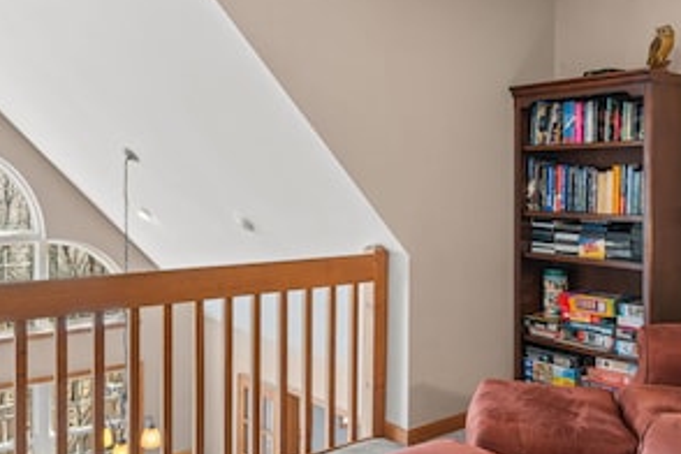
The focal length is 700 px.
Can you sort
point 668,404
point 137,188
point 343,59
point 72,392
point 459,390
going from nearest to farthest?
point 668,404
point 343,59
point 459,390
point 137,188
point 72,392

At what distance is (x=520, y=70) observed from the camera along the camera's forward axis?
3638 millimetres

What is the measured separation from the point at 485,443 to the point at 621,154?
6.24 ft

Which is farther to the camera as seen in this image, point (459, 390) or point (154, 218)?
point (154, 218)

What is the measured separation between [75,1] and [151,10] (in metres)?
0.60

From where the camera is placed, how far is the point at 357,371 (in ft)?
10.6

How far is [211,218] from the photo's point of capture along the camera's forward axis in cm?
448

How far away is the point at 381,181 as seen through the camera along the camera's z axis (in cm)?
311

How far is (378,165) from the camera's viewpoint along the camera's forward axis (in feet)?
10.2

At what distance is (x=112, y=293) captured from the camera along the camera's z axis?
2.39 meters

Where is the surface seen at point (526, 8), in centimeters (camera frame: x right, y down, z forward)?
(98, -116, 364)

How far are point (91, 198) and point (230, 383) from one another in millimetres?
3470

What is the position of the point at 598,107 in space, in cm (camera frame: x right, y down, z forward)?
(121, -57, 330)

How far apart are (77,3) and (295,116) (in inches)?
50.5

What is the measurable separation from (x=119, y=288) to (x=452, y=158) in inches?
67.5

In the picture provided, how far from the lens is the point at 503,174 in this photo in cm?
361

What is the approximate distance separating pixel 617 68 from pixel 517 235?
3.18ft

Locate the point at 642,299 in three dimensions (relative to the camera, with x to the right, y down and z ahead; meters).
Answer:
(1.35, 0.32, 3.21)

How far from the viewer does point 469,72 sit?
3.40m

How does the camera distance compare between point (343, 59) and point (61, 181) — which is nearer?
point (343, 59)

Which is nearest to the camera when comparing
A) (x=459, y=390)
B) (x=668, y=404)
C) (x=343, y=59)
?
(x=668, y=404)

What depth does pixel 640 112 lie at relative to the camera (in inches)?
125

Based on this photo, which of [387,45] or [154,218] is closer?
[387,45]
